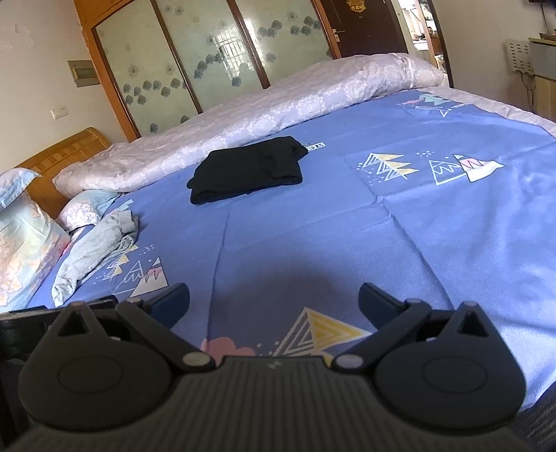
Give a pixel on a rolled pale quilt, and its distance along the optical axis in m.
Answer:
(243, 119), 0.959 m

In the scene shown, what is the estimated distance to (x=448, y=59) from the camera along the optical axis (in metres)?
1.471

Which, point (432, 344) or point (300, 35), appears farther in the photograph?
point (300, 35)

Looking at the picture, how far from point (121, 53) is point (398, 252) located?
265.6 centimetres

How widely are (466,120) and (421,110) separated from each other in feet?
0.544

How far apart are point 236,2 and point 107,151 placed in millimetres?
1627

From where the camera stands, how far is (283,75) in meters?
1.998

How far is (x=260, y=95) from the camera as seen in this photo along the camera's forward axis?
1293mm

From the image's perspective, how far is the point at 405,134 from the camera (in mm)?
542

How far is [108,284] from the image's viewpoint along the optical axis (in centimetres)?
46.4

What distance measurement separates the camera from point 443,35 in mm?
1344

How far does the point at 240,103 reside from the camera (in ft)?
4.324

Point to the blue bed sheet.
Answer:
(312, 222)

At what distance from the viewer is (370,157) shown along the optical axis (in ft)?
1.668

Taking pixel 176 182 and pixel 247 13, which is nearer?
pixel 176 182

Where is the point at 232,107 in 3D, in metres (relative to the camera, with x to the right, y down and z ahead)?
(-0.241, -0.646, 1.320)

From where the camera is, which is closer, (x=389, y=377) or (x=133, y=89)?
(x=389, y=377)

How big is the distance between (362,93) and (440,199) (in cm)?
70.5

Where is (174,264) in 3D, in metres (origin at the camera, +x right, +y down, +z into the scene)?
(-0.183, 0.074, 0.440)
